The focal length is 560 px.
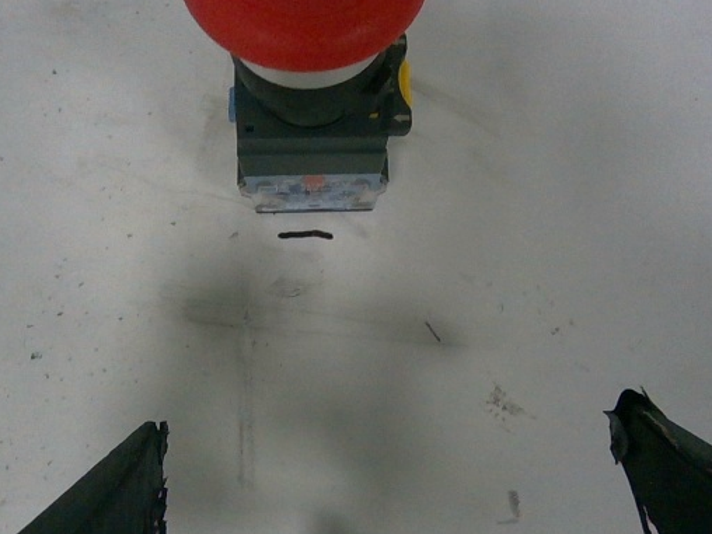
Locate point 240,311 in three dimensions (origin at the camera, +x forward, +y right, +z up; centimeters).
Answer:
(14.3, -3.0, -1.2)

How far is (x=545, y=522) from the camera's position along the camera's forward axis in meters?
0.135

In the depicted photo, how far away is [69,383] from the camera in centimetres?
13.6

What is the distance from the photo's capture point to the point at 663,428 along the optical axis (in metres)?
0.091

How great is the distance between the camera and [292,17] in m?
0.079

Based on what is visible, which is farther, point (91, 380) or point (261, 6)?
point (91, 380)

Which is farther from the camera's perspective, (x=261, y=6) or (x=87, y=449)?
(x=87, y=449)

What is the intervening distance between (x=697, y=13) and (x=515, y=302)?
0.104 m

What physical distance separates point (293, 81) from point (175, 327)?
0.250 feet

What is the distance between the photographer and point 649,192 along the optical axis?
0.158m

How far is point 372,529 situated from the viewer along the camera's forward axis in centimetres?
13.2

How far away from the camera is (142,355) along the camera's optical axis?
138 millimetres

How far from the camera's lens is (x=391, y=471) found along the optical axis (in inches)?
5.35

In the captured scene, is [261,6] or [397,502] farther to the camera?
[397,502]

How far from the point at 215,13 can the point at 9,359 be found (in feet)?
0.352

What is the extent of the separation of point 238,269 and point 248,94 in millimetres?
49

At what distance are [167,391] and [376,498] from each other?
5.8 cm

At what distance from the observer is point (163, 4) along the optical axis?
162 millimetres

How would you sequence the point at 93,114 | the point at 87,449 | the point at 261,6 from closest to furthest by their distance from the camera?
the point at 261,6, the point at 87,449, the point at 93,114

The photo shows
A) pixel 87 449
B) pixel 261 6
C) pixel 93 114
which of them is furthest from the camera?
pixel 93 114

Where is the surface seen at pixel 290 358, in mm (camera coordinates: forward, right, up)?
(141, -17, -23)

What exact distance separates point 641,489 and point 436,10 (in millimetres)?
135

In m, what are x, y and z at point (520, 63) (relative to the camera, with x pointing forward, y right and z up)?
(0.164, 0.047, 0.058)
